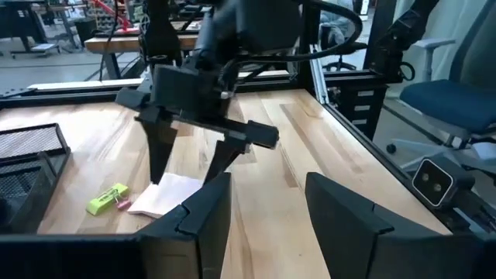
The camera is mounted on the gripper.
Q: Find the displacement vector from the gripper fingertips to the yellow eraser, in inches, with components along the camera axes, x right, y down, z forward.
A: (-7.6, 2.2, 7.7)
